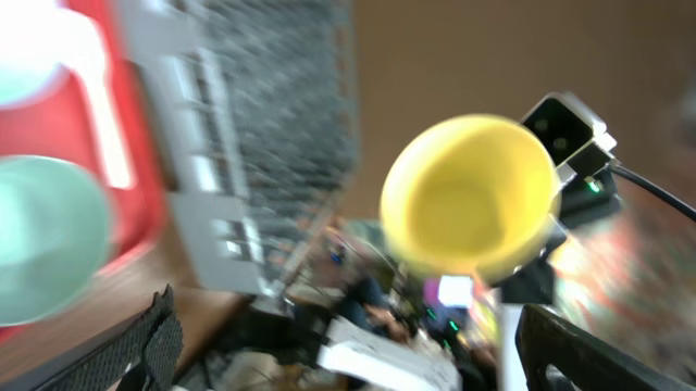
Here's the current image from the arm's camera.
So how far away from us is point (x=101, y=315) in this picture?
Around 35.2 centimeters.
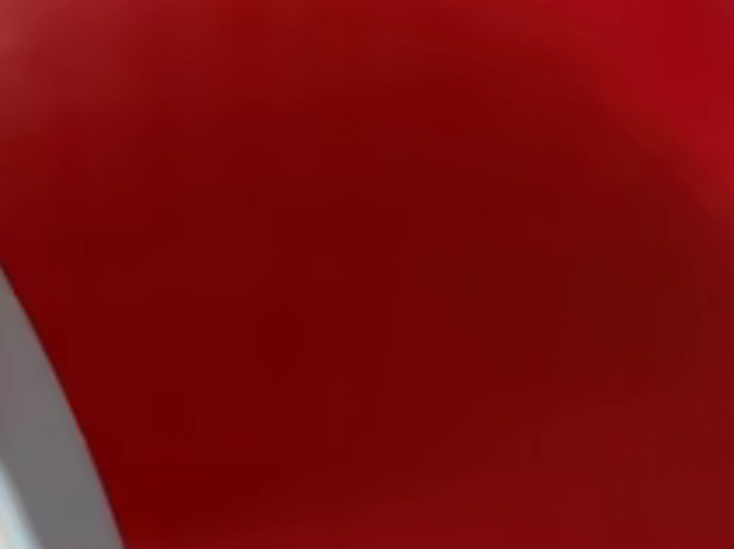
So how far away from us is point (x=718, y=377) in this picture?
Around 20.5 centimeters.
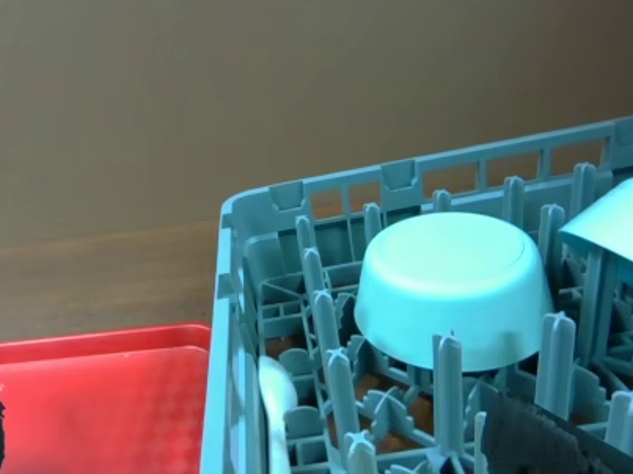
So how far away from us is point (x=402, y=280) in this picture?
Around 29.9 centimeters.
